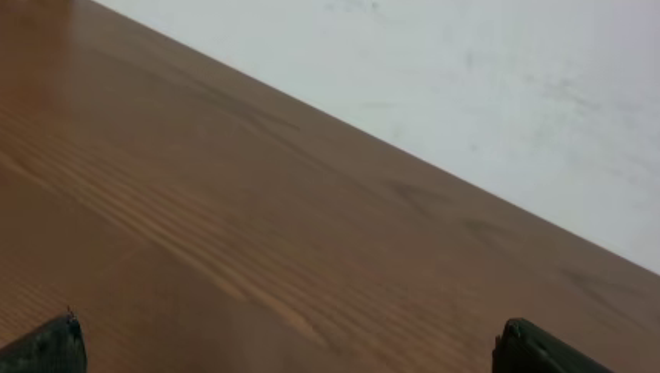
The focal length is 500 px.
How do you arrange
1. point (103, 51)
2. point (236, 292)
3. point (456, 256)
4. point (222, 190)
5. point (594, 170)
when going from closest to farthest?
point (236, 292) → point (222, 190) → point (456, 256) → point (103, 51) → point (594, 170)

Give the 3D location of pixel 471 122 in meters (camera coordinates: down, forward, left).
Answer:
(-0.077, 0.609, -0.167)

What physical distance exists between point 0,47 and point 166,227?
11.86 inches

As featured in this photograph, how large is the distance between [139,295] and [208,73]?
1.218 feet

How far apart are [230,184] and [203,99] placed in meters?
0.159

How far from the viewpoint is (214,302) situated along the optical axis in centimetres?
32.2

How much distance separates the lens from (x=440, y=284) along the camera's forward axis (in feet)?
1.418

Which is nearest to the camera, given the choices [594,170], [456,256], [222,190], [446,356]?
[446,356]

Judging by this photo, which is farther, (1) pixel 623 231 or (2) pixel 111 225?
(1) pixel 623 231

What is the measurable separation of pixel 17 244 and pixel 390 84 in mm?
444

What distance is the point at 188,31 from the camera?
64.9 cm

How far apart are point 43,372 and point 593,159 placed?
623 millimetres

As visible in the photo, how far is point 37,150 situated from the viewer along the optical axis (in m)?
0.373

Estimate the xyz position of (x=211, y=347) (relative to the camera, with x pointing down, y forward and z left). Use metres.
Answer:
(0.095, 0.294, 0.071)

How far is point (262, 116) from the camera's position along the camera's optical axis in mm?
566

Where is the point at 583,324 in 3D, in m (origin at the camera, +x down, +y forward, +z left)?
(0.122, 0.464, -0.224)

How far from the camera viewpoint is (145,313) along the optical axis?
0.294 m

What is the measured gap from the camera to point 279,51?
0.629 meters

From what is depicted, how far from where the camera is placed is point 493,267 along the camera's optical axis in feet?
1.598

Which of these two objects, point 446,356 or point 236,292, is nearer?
point 236,292

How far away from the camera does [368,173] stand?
0.548 meters

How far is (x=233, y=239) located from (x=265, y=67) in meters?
0.330

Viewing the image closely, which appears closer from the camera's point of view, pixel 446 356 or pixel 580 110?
pixel 446 356
